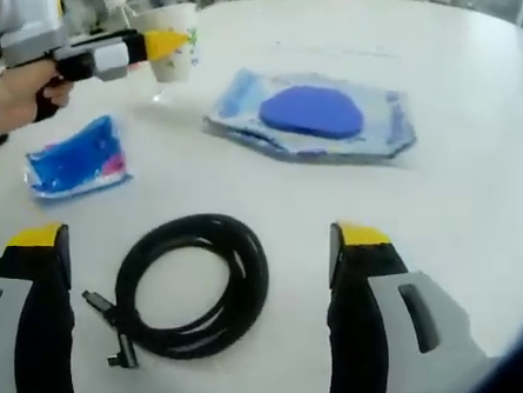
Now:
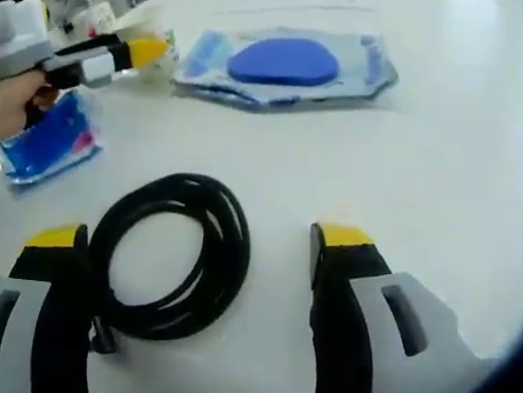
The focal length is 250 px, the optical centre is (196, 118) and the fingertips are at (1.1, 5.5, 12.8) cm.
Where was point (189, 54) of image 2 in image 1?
[225, 93]
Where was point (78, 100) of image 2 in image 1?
[112, 125]
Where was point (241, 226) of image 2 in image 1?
[261, 265]
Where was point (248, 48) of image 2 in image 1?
[281, 94]
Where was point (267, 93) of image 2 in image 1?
[295, 143]
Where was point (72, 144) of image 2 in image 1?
[101, 166]
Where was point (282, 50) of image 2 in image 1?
[313, 99]
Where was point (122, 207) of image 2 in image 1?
[152, 239]
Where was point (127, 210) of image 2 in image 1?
[156, 241]
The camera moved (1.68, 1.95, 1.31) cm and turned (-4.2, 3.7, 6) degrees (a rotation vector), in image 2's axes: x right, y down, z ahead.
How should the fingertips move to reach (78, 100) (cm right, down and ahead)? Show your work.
In image 1: (112, 125)
Lens distortion: too large to triangulate
Depth by eye ≈ 24.2 cm
Right of the camera ≈ -12.5 cm
Down from the camera ≈ -1.9 cm
From the fingertips = (right, down, depth) - fingertips = (-12.5, -1.9, 24.2) - (1.1, 5.5, 12.8) = (-13.6, -7.4, 11.4) cm
Would closing now pinch that exact spot? no
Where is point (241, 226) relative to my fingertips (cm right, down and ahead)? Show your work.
In image 1: (261, 265)
Lens distortion: too large to triangulate
Depth by eye ≈ 12.7 cm
Right of the camera ≈ 2.4 cm
Down from the camera ≈ 5.9 cm
From the fingertips = (right, down, depth) - fingertips = (2.4, 5.9, 12.7) - (1.1, 5.5, 12.8) = (1.3, 0.4, -0.1) cm
Would closing now pinch that exact spot? yes
